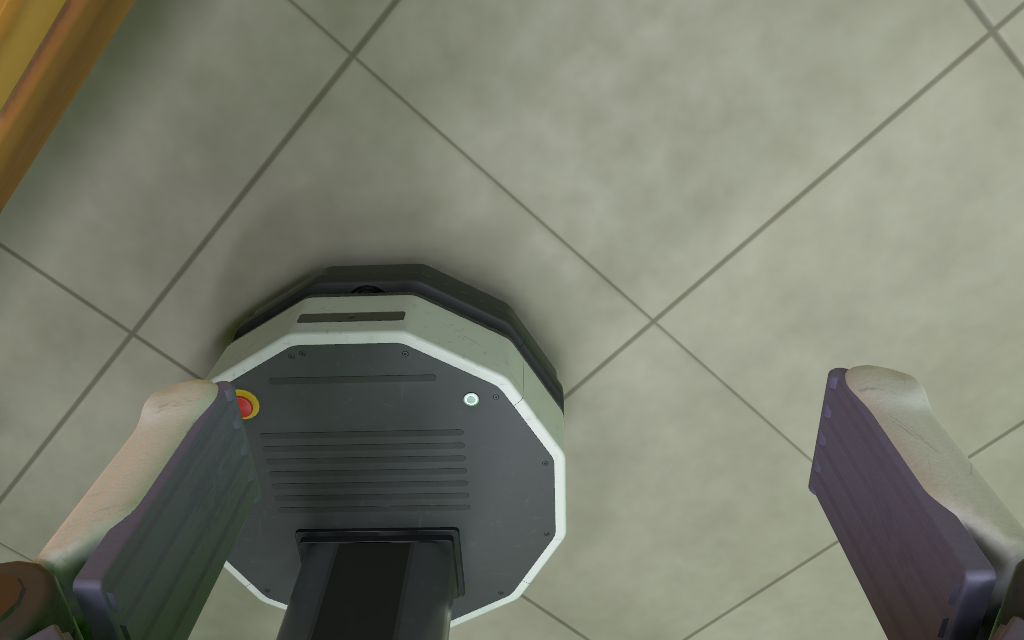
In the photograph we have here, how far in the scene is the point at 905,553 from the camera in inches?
4.00

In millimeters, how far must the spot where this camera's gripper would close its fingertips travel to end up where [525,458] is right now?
960

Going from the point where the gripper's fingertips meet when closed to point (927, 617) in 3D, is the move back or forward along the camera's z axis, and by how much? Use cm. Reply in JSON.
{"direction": "back", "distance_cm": 3.9}

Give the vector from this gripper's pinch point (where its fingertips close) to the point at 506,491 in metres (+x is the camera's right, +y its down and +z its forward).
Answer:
(-0.011, 0.222, 0.974)

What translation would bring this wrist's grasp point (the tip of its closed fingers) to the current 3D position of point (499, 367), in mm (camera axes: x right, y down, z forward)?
(-19, 43, 897)

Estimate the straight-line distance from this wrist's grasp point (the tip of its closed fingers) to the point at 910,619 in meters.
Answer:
0.06

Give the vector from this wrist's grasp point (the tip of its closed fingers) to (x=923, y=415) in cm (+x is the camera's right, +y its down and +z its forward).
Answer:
(5.7, -0.5, -2.0)

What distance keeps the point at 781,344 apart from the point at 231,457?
1245 millimetres

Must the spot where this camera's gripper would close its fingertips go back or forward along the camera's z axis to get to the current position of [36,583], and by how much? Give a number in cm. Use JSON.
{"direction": "back", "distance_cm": 4.3}

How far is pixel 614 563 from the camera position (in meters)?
1.52

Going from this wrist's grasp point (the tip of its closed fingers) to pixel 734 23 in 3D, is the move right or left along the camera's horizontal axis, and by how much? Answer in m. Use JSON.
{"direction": "right", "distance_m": 0.291}

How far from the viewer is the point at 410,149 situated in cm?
113.5

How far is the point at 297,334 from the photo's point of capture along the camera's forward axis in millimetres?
998

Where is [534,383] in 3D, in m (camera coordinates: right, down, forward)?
(0.032, 0.089, 1.111)

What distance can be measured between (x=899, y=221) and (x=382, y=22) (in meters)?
0.80

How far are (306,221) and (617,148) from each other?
1.559 feet

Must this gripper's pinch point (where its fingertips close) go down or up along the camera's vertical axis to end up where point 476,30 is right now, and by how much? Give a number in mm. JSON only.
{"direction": "up", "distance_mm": 405}

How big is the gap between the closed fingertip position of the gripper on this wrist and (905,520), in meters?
0.06

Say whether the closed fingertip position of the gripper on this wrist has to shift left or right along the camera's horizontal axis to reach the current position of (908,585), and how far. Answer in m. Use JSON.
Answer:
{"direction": "right", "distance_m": 0.048}

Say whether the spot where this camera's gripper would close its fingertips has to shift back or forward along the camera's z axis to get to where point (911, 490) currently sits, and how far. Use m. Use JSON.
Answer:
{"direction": "back", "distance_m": 0.034}
